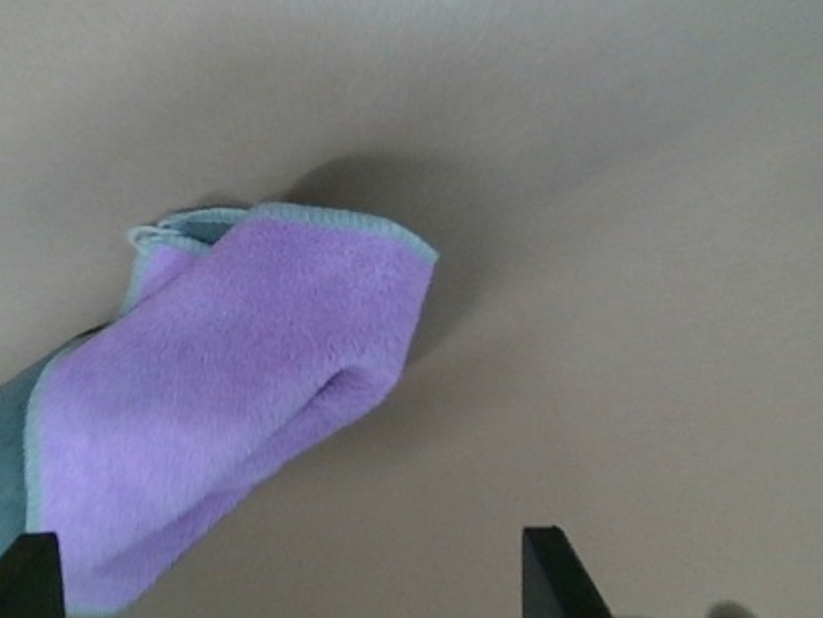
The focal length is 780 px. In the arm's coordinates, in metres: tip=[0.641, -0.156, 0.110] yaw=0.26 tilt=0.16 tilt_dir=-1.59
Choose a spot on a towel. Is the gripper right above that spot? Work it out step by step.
Towel: at (263, 330)
Spot straight below the gripper: (320, 371)
Offset right in the picture: about -0.018 m
Offset up in the picture: about 0.012 m
Picture right, in the arm's axes = (cos(yaw), sin(yaw)) = (cos(0.26), sin(0.26)) = (0.966, 0.257)
Picture up, in the arm's axes = (-sin(yaw), cos(yaw)) = (-0.257, 0.966)
Move = offset right * picture right + offset up * picture up = -0.018 * (0.966, 0.257) + 0.012 * (-0.257, 0.966) = (-0.020, 0.007) m
Target = tip + move = (0.641, -0.156) + (-0.020, 0.007) = (0.621, -0.149) m
Distance to move = sqrt((-0.020)^2 + 0.007^2) = 0.021 m
Lined up (within 0.02 m)? 0.021 >= 0.02, so no
